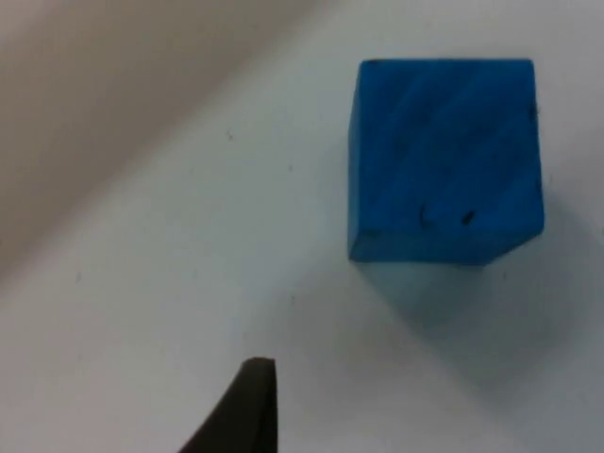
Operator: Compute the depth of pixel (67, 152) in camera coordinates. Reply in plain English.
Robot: Seen from the camera, pixel (67, 152) lies at a depth of 21.0 cm.
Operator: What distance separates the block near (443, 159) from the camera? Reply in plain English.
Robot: Seen from the camera, the block near (443, 159) lies at a depth of 14.8 cm.
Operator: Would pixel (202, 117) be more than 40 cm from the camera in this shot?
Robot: No
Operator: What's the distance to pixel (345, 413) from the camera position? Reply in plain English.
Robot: The estimated depth of pixel (345, 413) from the camera is 19.0 cm.
